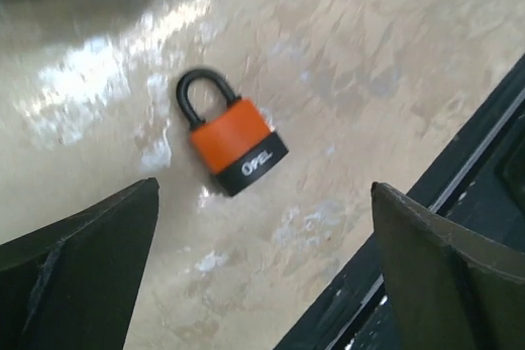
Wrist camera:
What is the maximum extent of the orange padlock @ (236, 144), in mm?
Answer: about 73mm
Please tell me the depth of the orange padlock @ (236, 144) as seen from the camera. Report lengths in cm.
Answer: about 22.0cm
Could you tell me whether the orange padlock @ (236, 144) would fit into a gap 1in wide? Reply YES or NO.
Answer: NO
